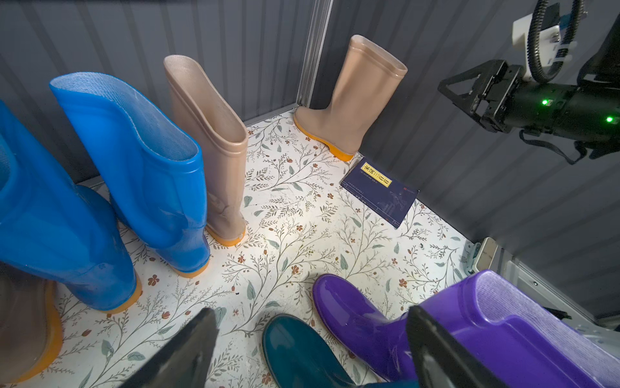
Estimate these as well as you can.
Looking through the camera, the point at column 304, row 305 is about 0.397 m away.
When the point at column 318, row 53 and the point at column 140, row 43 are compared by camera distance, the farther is the point at column 318, row 53.
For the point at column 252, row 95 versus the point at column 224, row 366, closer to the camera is the point at column 224, row 366.
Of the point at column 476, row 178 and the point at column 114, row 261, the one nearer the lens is the point at column 114, row 261.
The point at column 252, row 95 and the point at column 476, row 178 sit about 0.661 m from each other.
